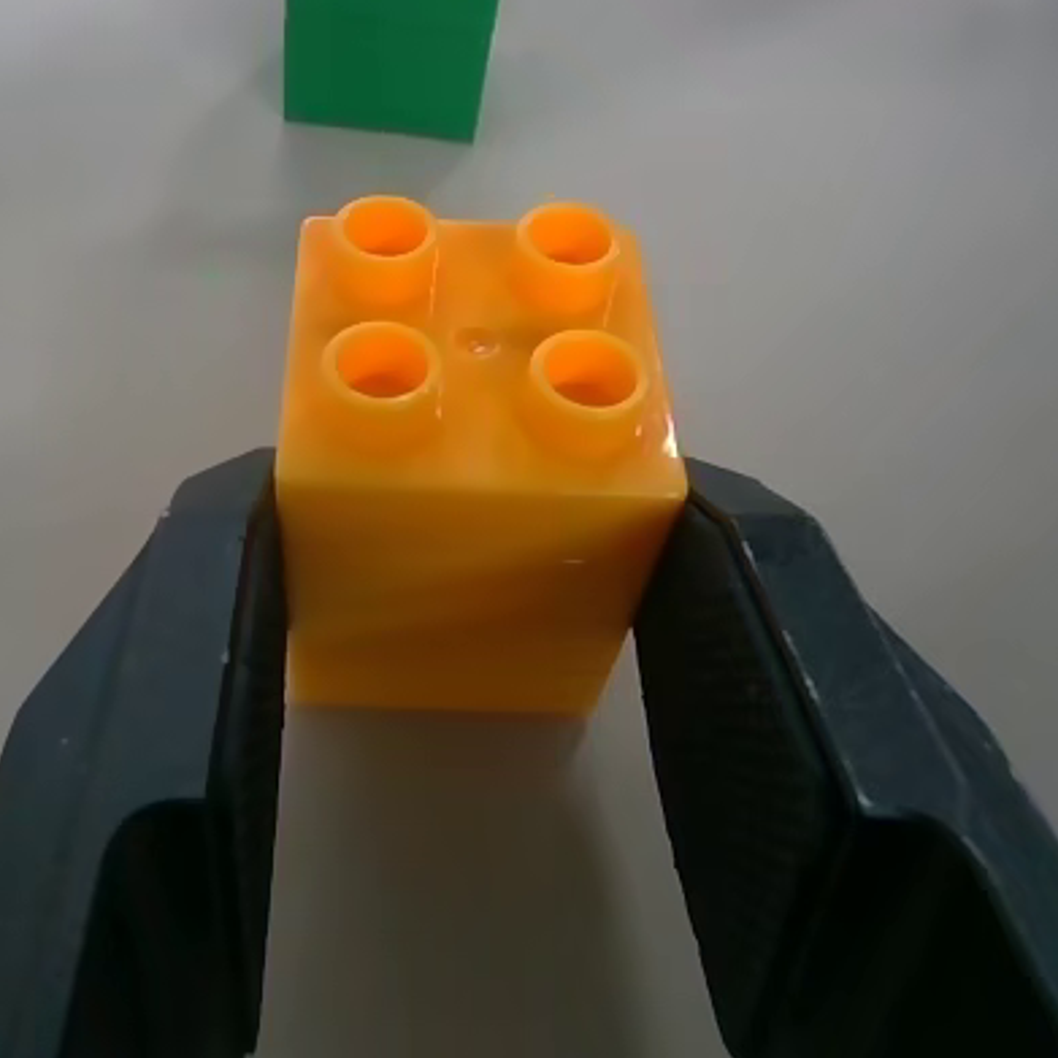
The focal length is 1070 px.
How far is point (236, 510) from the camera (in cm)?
8.2
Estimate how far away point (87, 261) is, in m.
0.150
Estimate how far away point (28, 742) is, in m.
0.063
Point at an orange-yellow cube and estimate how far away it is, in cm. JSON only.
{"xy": [469, 455], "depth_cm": 8.5}
